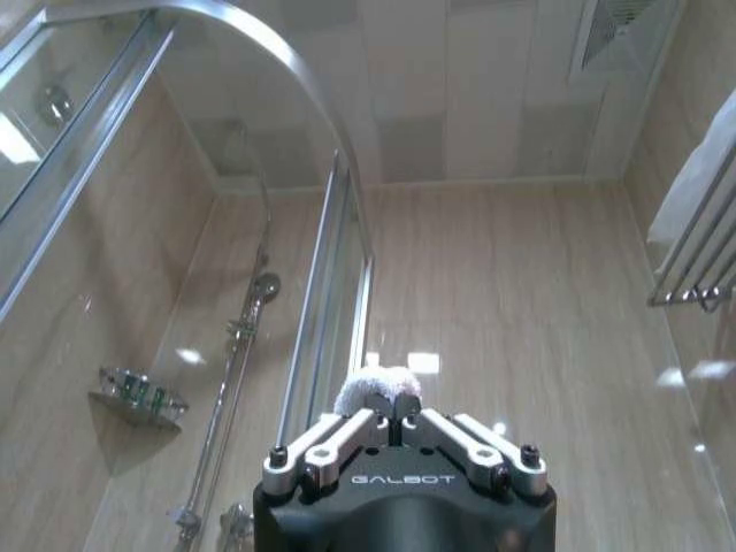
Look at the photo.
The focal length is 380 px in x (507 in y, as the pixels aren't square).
Find the difference in distance from the camera, pixel (649, 104) versus the towel rail at (695, 247). Measure in feet. 1.7
Compute the depth of pixel (605, 411) in camera coordinates. Measure in feet. 3.9
I need to know: is pixel (81, 46) nearer the camera than pixel (492, 91) is? yes
So how far away from us is pixel (503, 158) in this picture in feet? 5.4
Give an estimate of the distance between pixel (697, 353) and the towel rail at (695, 247). Measure in feet. 1.3
